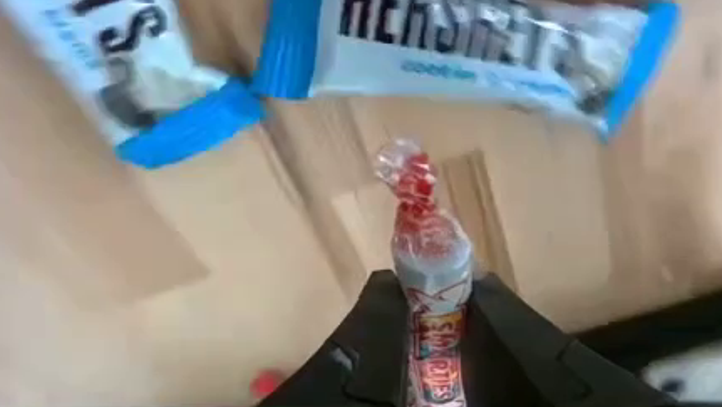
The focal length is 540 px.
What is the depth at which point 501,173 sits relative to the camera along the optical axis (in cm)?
15.5

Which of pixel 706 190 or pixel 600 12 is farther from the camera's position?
pixel 706 190

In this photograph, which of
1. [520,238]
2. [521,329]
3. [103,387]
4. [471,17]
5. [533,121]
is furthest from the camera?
[103,387]

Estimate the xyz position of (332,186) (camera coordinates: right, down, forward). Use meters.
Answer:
(-0.008, -0.005, 0.154)

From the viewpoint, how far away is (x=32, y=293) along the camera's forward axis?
171mm

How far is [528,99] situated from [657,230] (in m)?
0.082

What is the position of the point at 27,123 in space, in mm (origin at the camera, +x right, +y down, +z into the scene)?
(-81, -20, 137)

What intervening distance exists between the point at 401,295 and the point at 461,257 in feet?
0.041

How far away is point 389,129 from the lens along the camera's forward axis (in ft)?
0.474

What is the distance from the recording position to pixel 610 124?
0.133 m

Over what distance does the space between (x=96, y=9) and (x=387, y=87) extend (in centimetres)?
6.2

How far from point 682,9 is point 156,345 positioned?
18.7 centimetres

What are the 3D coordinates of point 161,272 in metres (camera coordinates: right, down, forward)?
(-0.060, 0.021, 0.169)

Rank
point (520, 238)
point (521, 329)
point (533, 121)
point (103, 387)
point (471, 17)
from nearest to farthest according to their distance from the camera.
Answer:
point (521, 329), point (471, 17), point (533, 121), point (520, 238), point (103, 387)

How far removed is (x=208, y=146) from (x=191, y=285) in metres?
0.056

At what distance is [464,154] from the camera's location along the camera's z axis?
0.151 m

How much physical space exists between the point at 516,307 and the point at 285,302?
107 millimetres

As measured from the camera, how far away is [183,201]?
15.4cm

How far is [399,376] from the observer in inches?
2.57

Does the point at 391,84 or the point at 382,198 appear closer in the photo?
the point at 391,84

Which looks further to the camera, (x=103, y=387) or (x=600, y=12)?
(x=103, y=387)

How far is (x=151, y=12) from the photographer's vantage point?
0.381 ft

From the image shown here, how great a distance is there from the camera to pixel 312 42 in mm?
117
